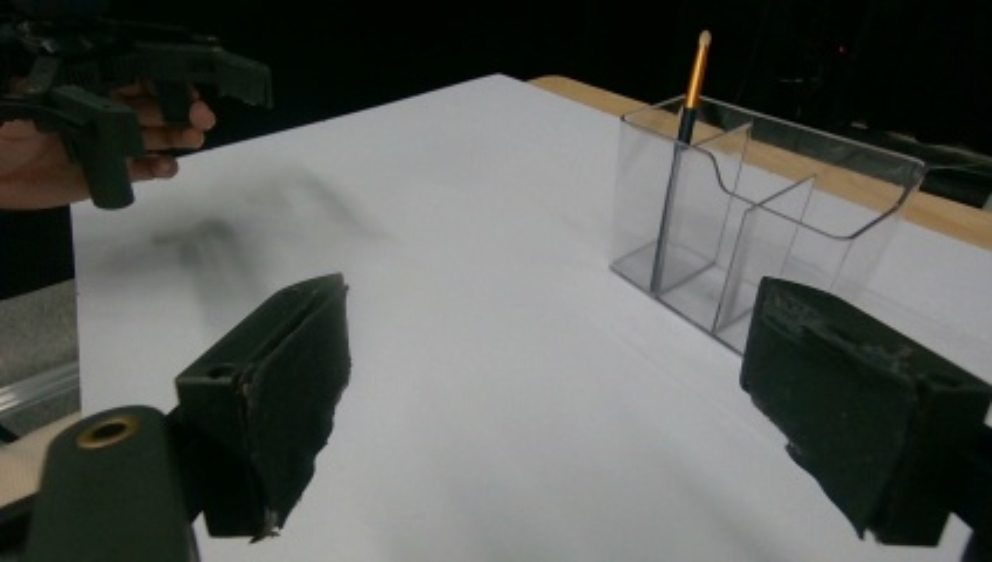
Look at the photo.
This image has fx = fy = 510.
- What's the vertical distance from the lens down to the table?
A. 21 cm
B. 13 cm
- A.
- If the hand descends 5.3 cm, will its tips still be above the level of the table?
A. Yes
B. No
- A.
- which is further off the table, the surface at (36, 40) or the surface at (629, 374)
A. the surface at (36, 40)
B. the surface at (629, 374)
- A.
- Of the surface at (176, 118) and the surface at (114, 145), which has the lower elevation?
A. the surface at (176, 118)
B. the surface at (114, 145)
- A.
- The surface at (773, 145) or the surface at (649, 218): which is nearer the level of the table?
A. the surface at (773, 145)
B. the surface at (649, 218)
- B.
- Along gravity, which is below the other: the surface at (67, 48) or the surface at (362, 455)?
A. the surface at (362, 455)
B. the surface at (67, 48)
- A.
